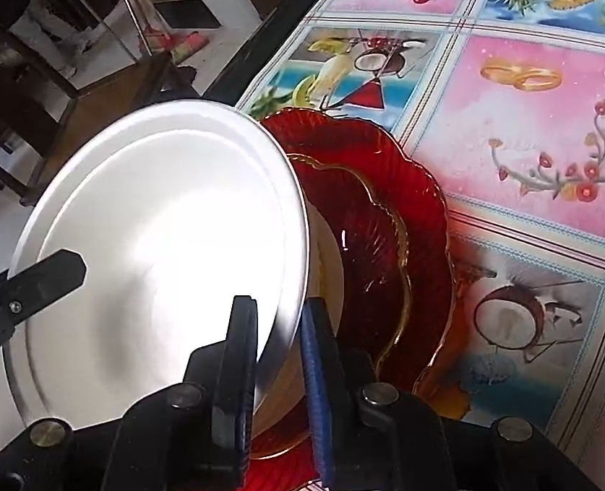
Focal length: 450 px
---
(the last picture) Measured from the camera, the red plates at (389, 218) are 0.201 metres away.
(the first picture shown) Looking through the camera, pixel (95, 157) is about 0.186 metres away.
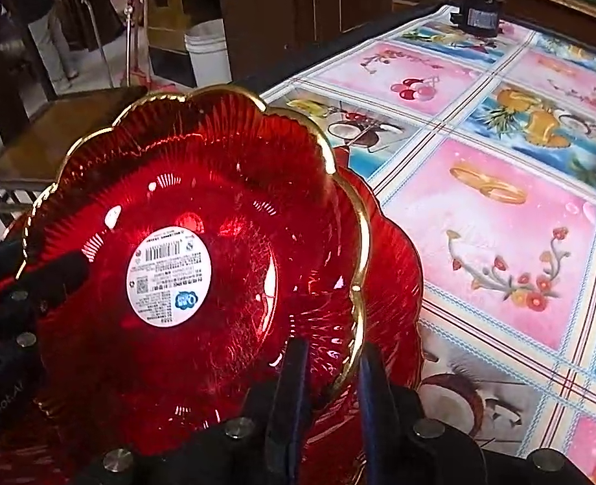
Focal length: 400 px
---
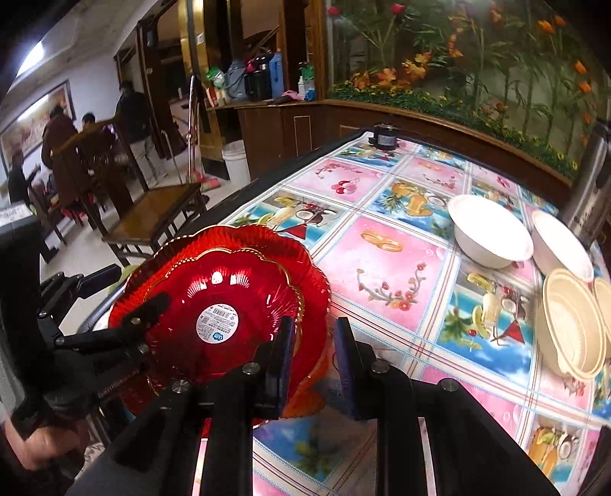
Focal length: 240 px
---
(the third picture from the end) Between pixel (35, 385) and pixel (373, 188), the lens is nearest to pixel (35, 385).
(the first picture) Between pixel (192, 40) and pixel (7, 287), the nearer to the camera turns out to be pixel (7, 287).
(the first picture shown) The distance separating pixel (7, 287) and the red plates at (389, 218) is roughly 0.170 metres.
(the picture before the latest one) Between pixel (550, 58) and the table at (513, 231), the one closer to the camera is the table at (513, 231).
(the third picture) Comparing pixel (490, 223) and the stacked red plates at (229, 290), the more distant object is pixel (490, 223).
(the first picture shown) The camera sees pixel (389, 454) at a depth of 0.068 metres.
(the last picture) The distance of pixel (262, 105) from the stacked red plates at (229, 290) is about 1.481 metres.
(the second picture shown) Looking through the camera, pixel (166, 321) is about 0.162 metres away.
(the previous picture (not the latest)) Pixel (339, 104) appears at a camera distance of 0.315 metres.
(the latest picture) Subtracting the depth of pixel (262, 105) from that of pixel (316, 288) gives -1.065 metres.
